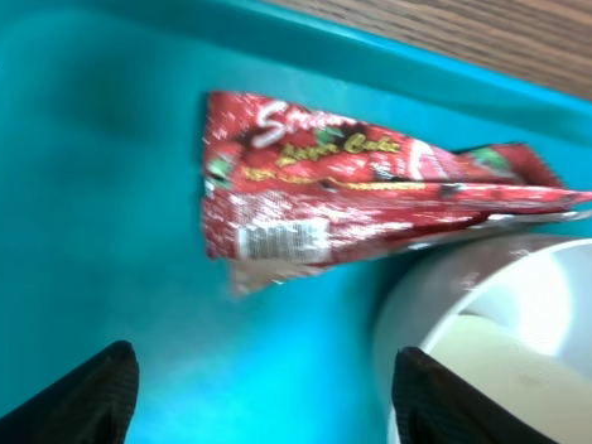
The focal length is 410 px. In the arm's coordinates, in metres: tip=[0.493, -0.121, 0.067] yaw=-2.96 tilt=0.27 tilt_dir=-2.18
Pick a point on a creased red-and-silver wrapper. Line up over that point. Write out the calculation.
Creased red-and-silver wrapper: pixel (332, 189)
Going straight down, the gripper lands at: (232, 260)
Error right in the image ≈ 0.033 m
Error up in the image ≈ 0.031 m
Image right, in the arm's axes = (cos(yaw), sin(yaw)) = (cos(-2.96), sin(-2.96)) = (-0.984, -0.181)
Image up, in the arm's axes = (-sin(yaw), cos(yaw)) = (0.181, -0.984)
Move = error right × image right + error up × image up = 0.033 × (-0.984, -0.181) + 0.031 × (0.181, -0.984) = (-0.027, -0.036) m
Target = tip + move = (0.493, -0.121) + (-0.027, -0.036) = (0.466, -0.157) m
Distance to move = √((-0.027)² + (-0.036)²) = 0.045 m
Lined up before moving (within 0.02 m)? 0.045 ≥ 0.02, so no
